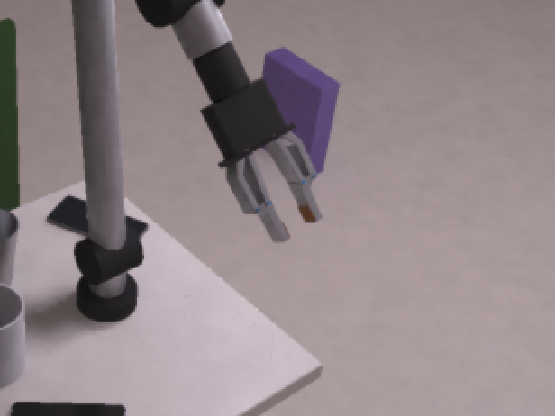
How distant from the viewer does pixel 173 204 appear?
2.78m

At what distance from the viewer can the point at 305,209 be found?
3.823 ft

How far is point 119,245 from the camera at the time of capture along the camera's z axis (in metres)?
1.47

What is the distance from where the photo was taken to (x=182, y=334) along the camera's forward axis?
5.018 feet

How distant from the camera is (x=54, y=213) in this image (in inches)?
66.36

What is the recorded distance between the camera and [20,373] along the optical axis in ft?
4.67

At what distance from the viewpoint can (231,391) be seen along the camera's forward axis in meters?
1.46
